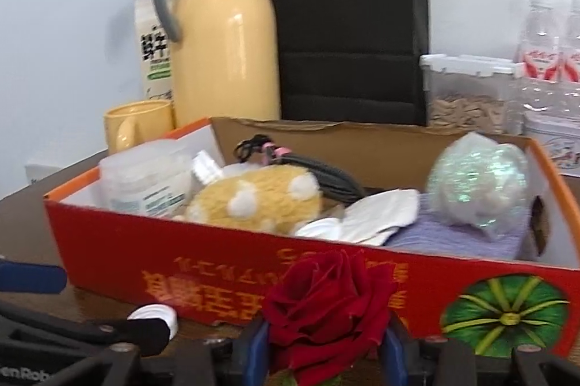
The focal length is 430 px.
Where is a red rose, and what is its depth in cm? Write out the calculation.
Position in the image: (328, 311)
Endpoints: (281, 278), (363, 356)
Apparent size = √((363 − 281)² + (356 − 278)²) = 113 px
Actual size ≈ 3.5 cm
Depth = focal length × actual size / apparent size = 430 × 3.5 / 113 = 13.3 cm
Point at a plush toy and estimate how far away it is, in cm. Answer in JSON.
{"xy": [256, 200], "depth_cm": 27.3}
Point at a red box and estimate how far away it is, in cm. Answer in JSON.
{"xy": [233, 258], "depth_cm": 20.6}
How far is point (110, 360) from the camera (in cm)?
8.0
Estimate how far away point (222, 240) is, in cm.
20.3
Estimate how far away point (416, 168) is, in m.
0.390
